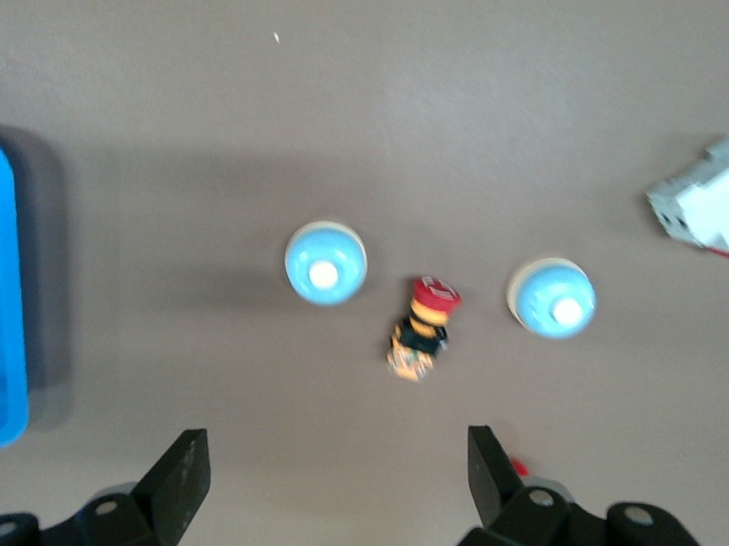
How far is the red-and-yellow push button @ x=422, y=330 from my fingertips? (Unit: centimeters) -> The red-and-yellow push button @ x=422, y=330 lies roughly 19.2 centimeters from the fingertips.
